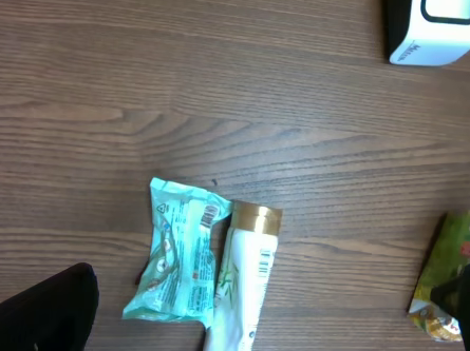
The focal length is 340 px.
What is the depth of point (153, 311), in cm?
30.3
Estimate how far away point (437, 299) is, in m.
0.348
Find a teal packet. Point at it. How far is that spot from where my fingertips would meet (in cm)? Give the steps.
Where the fingertips would meet: pixel (268, 283), depth ~ 9.5 cm
Teal packet: pixel (172, 298), depth ~ 30.4 cm
Ahead = object depth - fingertip depth = 30.4 - 9.5 = 20.9 cm
Right of the fingertips ~ -8.8 cm
Down from the fingertips ~ 8.8 cm
Straight-line distance = sqrt(ahead**2 + right**2 + down**2) = sqrt(20.9**2 + (-8.8)**2 + 8.8**2) = 24.3 cm
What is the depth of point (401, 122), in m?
0.404
